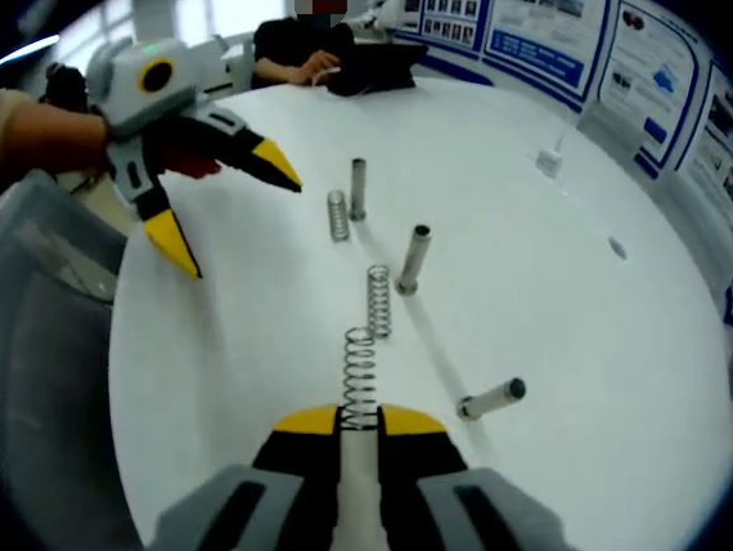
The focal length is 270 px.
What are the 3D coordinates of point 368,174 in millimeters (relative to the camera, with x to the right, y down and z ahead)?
(2, -111, 284)

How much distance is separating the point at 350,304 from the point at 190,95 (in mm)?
209

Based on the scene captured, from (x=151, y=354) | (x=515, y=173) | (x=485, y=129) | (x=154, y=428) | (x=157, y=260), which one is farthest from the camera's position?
(x=485, y=129)

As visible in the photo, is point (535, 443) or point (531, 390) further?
point (531, 390)

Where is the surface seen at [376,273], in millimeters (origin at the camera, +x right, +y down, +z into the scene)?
(7, -1, 205)

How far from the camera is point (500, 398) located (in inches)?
4.23

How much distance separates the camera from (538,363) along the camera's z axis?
16.7cm

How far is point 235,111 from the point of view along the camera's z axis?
0.42 meters

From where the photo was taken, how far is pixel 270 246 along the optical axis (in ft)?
0.71

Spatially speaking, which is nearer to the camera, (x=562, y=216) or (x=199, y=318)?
(x=199, y=318)

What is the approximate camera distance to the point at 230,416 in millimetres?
136

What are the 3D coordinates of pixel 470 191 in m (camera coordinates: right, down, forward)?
(0.118, -0.096, 0.283)

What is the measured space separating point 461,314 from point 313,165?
0.23 m

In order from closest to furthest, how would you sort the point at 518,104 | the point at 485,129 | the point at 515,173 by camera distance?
the point at 515,173 < the point at 485,129 < the point at 518,104

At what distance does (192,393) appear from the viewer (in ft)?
0.46

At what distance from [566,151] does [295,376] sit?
0.67 meters

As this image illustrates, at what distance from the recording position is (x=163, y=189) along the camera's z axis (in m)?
0.13

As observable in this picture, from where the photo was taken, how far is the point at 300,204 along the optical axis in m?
0.25

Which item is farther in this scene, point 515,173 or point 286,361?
point 515,173

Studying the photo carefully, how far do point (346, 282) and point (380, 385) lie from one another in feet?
0.26

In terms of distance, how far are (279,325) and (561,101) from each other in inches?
94.83

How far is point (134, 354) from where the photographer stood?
14.7cm
